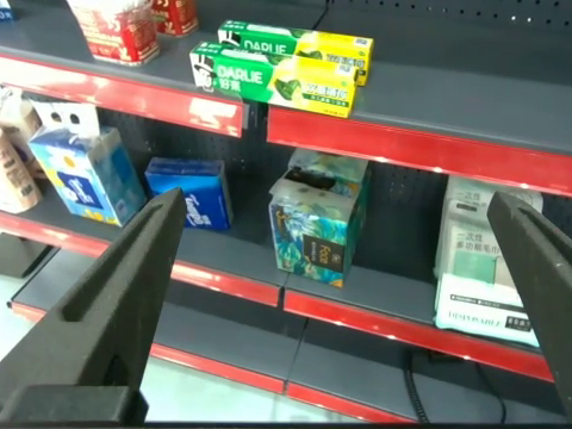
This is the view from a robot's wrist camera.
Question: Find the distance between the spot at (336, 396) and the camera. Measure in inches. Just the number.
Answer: 35.5

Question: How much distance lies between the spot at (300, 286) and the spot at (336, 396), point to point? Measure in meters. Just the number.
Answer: 0.363

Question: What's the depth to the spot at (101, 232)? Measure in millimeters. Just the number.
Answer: 796

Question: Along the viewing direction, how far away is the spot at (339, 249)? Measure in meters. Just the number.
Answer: 0.629

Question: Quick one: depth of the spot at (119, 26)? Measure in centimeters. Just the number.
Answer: 45.6

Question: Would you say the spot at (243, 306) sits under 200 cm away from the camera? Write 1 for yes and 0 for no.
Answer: 1

